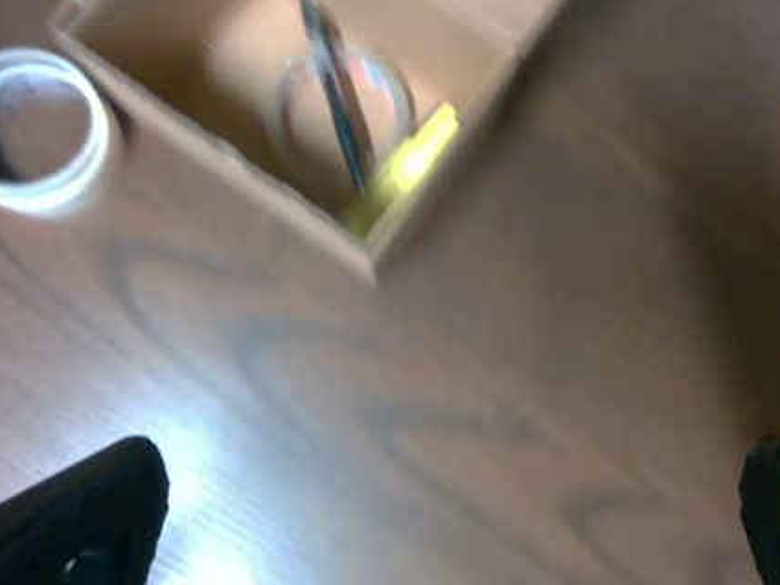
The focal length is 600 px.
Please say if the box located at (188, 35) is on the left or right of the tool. Left
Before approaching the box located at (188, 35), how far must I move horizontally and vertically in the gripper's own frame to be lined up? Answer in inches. 6.5 inches left, then 1.9 inches up
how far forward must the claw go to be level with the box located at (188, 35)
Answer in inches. 12.9 inches
